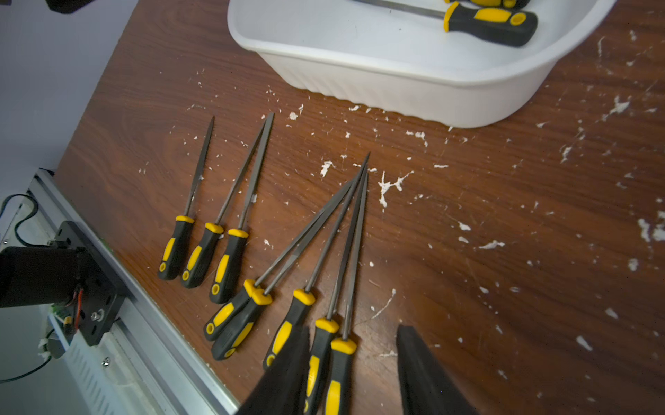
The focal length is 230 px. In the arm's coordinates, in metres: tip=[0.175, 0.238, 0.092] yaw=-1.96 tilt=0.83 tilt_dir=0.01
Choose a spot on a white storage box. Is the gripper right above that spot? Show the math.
White storage box: pixel (483, 82)
Going straight down, the gripper lands at: (386, 316)
Error right in the picture ≈ 0.065 m
Error up in the picture ≈ 0.105 m
Picture right, in the arm's axes = (cos(yaw), sin(yaw)) = (cos(-1.96), sin(-1.96)) = (-0.379, -0.925)
Picture up, in the arm's axes = (-sin(yaw), cos(yaw)) = (0.925, -0.379)
Move = error right × picture right + error up × picture up = 0.065 × (-0.379, -0.925) + 0.105 × (0.925, -0.379) = (0.072, -0.100) m
New position = tip + move = (0.175, 0.238) + (0.072, -0.100) = (0.247, 0.138) m
Distance to move = √(0.072² + (-0.100)²) = 0.123 m
Lined up (within 0.02 m)? 0.123 ≥ 0.02, so no
